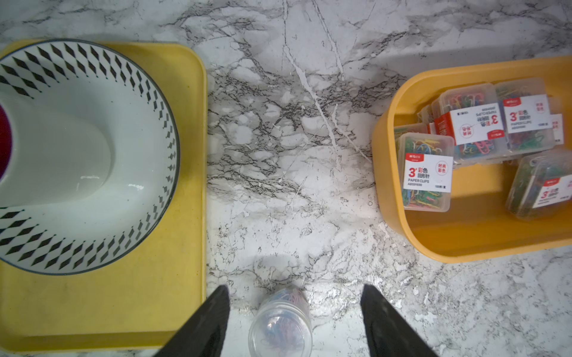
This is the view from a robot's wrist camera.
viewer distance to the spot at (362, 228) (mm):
234
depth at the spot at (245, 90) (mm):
230
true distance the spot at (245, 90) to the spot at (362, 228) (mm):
202
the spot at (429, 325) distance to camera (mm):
237
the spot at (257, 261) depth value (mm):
227
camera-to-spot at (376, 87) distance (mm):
238
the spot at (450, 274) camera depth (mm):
239
